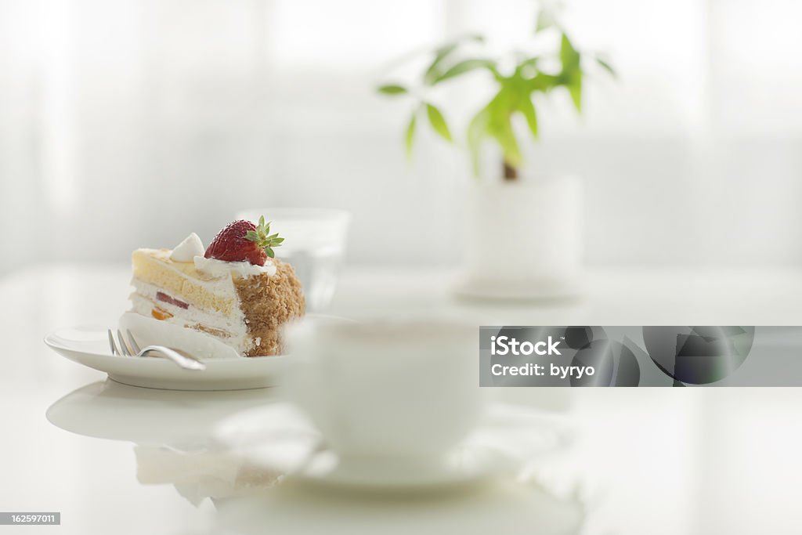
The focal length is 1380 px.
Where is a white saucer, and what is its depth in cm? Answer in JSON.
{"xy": [453, 468], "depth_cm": 59.9}
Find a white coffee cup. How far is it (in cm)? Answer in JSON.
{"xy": [388, 385], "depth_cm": 58.9}
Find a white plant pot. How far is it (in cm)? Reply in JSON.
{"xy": [523, 239], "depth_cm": 111.8}
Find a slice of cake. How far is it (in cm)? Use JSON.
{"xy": [214, 294], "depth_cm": 76.0}
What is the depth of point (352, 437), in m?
0.598
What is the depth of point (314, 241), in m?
1.016
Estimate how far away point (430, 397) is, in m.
0.593
